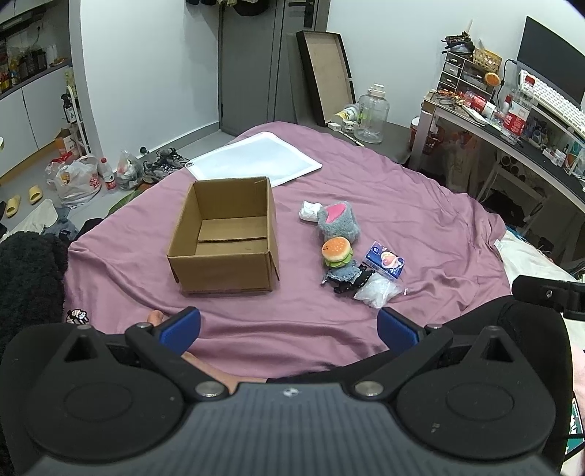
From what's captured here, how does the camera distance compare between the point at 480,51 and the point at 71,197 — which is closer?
the point at 480,51

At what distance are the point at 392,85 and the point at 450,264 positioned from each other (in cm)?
96.7

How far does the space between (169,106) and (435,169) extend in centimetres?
154.4

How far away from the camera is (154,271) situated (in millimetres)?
452

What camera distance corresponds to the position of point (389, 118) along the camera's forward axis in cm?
116.3

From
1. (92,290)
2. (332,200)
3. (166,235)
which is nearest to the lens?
(92,290)

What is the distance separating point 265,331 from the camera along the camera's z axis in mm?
385

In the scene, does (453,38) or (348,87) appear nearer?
(453,38)

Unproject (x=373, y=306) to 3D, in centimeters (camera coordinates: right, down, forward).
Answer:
(13.4, 9.9, 41.5)

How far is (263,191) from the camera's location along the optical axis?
519mm

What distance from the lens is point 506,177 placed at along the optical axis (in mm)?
799

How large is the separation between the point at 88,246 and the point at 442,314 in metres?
0.717

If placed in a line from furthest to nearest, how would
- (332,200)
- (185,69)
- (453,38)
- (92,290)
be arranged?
(185,69) > (453,38) > (332,200) > (92,290)

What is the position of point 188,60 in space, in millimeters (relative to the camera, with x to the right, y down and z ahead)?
(-631, -1133, 1320)

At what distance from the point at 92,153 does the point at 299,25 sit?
141.2 cm

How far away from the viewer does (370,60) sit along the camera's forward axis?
3.391 feet

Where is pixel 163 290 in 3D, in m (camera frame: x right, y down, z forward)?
(-0.217, 0.078, 0.426)

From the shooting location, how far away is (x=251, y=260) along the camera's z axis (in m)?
0.373

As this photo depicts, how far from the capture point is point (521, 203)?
92.1cm

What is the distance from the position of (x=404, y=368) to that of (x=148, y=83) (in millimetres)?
1704

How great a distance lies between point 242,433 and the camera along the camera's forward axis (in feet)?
0.149

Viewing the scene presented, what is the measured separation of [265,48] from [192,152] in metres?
0.813

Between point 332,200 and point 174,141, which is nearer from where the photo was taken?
point 332,200
